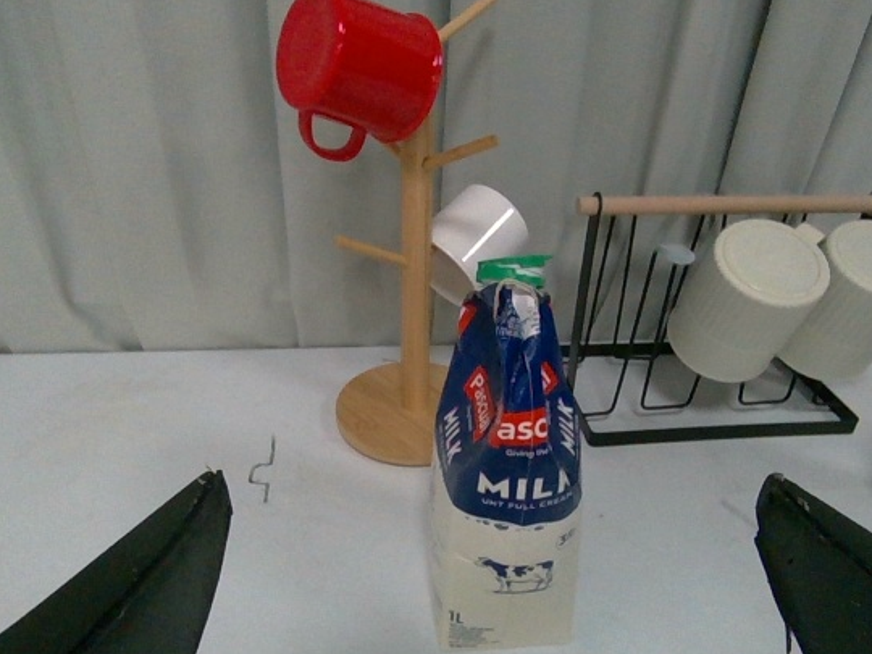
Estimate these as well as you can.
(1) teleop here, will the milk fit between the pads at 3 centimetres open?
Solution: nope
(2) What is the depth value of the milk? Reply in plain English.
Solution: The depth is 27.0 centimetres.
